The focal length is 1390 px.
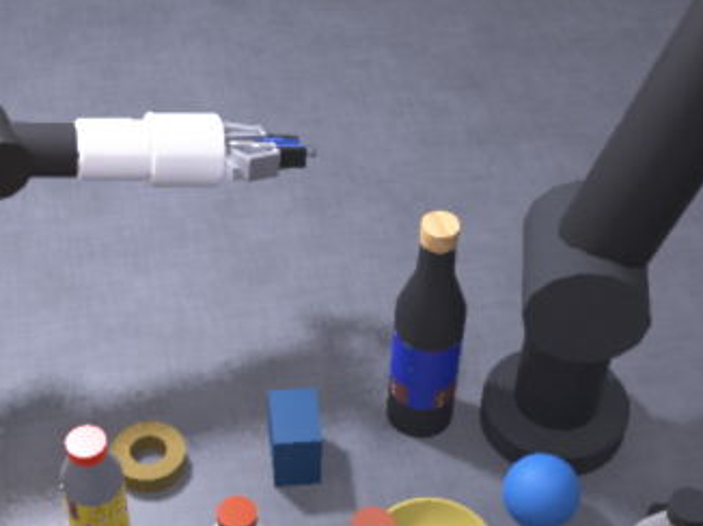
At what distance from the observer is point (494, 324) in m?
1.339

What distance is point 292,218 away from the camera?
1437 millimetres

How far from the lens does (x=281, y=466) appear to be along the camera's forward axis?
117.0cm

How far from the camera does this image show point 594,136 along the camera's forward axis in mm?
1551

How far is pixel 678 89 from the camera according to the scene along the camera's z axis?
958 millimetres

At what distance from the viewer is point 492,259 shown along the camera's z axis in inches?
55.26

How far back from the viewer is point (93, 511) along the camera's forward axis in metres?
1.078
